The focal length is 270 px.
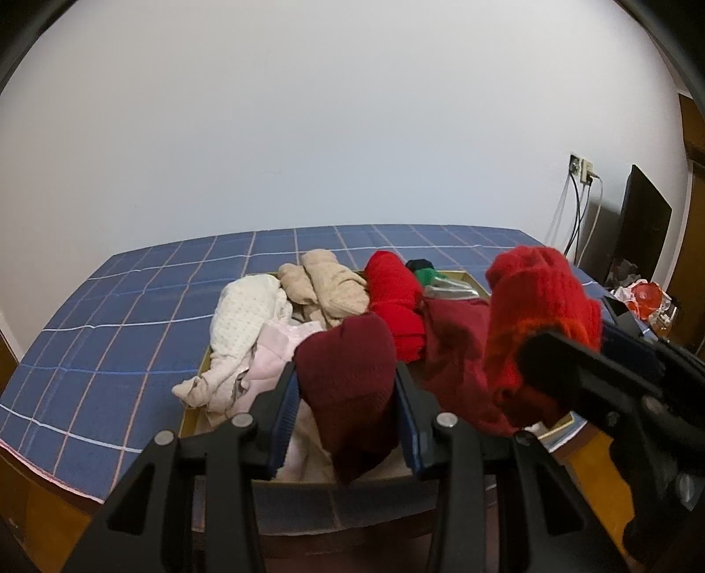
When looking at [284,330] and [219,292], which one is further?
[219,292]

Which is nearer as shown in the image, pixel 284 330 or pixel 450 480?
pixel 450 480

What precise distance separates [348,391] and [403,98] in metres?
0.570

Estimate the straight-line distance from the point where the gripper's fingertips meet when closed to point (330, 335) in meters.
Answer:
0.035

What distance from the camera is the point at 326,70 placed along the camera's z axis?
0.376 m

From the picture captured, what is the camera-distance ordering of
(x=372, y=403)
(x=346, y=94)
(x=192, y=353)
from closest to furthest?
(x=372, y=403) < (x=192, y=353) < (x=346, y=94)

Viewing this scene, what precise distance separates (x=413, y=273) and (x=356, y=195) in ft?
1.041

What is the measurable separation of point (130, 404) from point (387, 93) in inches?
24.93

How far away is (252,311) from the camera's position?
21.1 cm

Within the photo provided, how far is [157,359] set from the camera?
225mm

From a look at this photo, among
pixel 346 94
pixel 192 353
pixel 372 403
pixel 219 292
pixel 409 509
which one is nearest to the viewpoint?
pixel 372 403

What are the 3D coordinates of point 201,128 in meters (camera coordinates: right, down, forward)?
(-0.281, -0.335, 0.393)

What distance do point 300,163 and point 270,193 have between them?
0.085 m

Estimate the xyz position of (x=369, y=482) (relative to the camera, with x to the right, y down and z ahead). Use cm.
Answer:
(1.4, 10.7, 13.2)

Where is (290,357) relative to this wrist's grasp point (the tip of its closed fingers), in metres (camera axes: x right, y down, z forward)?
(-0.041, 0.008, 0.067)

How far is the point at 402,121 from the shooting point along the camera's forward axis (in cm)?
45.9

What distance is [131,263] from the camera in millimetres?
423

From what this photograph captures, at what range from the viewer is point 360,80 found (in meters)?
0.398

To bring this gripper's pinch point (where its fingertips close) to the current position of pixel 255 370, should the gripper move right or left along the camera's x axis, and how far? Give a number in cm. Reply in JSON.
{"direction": "left", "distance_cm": 6.3}

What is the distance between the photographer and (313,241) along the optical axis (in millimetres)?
487

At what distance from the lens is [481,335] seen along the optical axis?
16.8cm

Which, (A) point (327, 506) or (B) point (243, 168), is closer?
(A) point (327, 506)

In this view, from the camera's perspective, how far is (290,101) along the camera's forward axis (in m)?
0.404

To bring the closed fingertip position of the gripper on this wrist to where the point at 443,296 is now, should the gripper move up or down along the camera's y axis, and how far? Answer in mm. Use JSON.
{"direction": "up", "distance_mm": 37}

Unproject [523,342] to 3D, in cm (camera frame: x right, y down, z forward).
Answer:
(5.2, 1.2, 6.6)

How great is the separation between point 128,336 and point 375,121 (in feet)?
1.822

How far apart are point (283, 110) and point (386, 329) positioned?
0.502 metres
